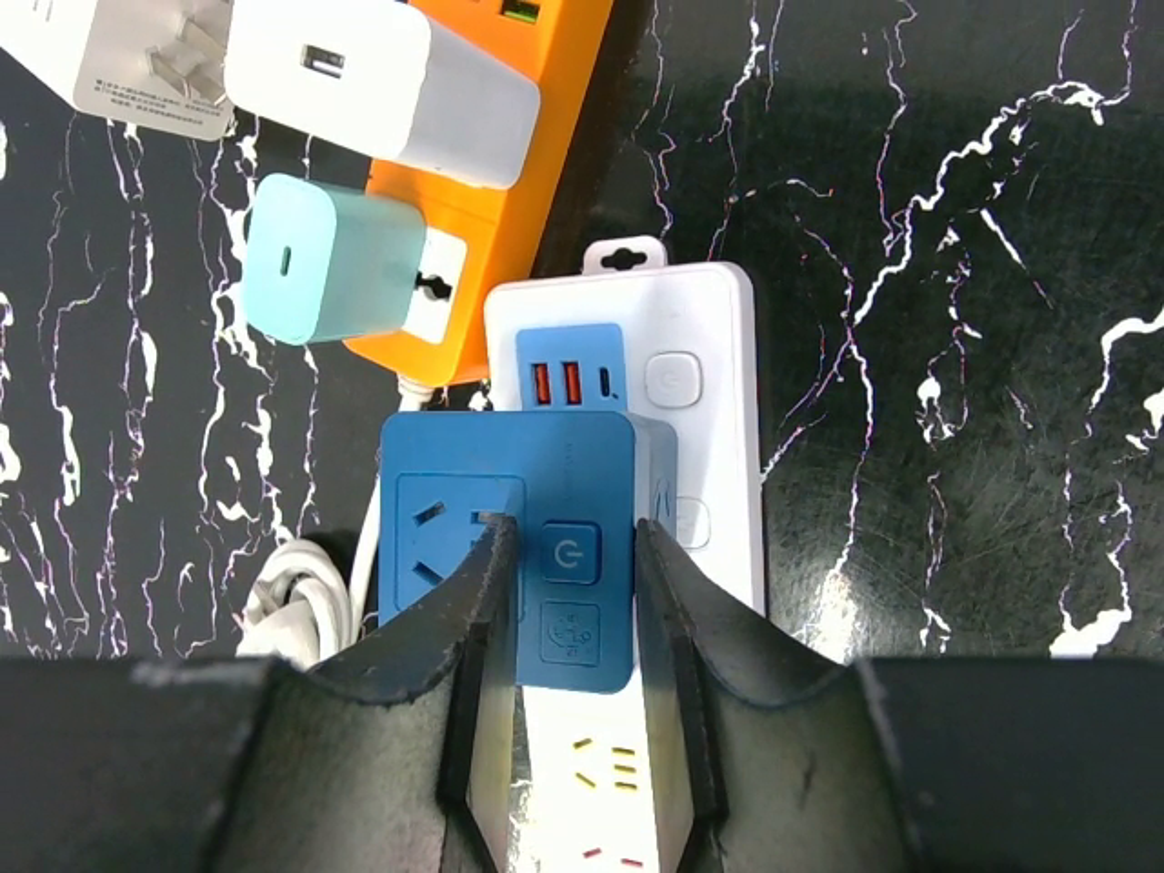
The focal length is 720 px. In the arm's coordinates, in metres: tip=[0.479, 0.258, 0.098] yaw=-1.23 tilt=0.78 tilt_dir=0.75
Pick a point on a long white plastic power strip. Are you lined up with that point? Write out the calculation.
Long white plastic power strip: pixel (719, 473)
Spot straight below the gripper: (580, 537)
Offset right in the image ≈ 0.016 m
Offset up in the image ≈ 0.002 m
Image right, in the arm's axes = (cos(yaw), sin(yaw)) = (cos(-1.23), sin(-1.23)) = (0.334, -0.942)
Image up, in the arm's axes = (-sin(yaw), cos(yaw)) = (0.942, 0.334)
Move = offset right * image right + offset up * image up = 0.016 * (0.334, -0.942) + 0.002 * (0.942, 0.334) = (0.007, -0.014) m
Target = tip + move = (0.479, 0.258) + (0.007, -0.014) = (0.486, 0.244) m
Length of the move = sqrt(0.007^2 + (-0.014)^2) = 0.016 m
Lined up (within 0.02 m)? 0.016 < 0.02, so yes
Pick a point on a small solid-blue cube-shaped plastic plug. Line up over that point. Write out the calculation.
Small solid-blue cube-shaped plastic plug: pixel (437, 482)
Spot straight below the gripper: (580, 537)
Offset right in the image ≈ -0.032 m
Offset up in the image ≈ 0.009 m
Image right, in the arm's axes = (cos(yaw), sin(yaw)) = (cos(-1.23), sin(-1.23)) = (0.334, -0.942)
Image up, in the arm's axes = (-sin(yaw), cos(yaw)) = (0.942, 0.334)
Move = offset right * image right + offset up * image up = -0.032 * (0.334, -0.942) + 0.009 * (0.942, 0.334) = (-0.002, 0.033) m
Target = tip + move = (0.479, 0.258) + (-0.002, 0.033) = (0.477, 0.291) m
Length of the move = sqrt((-0.002)^2 + 0.033^2) = 0.033 m
Lined up already (within 0.02 m)? 0.033 >= 0.02, so no
